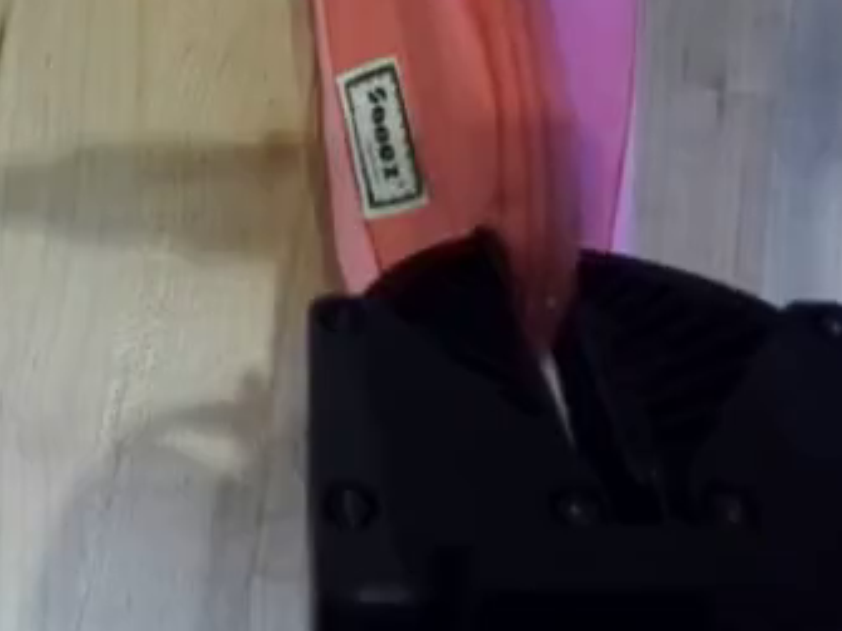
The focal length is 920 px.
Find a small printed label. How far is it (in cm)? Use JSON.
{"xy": [373, 84], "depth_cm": 22.4}
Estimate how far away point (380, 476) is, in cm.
11.2
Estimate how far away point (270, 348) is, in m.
0.26
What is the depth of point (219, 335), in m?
0.26
